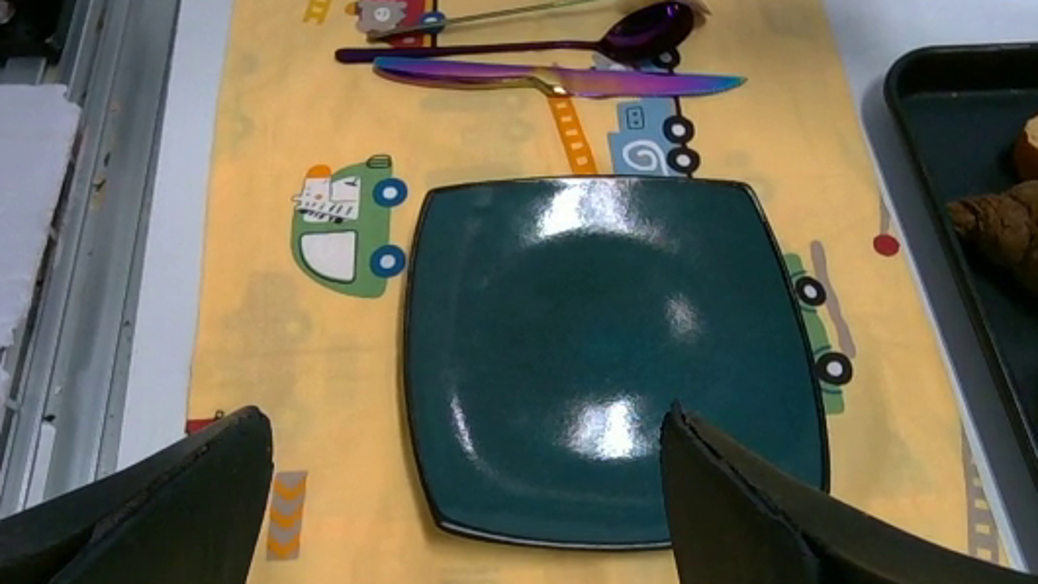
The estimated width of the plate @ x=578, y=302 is 18.5 centimetres.
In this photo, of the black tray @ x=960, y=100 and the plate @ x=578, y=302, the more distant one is the black tray.
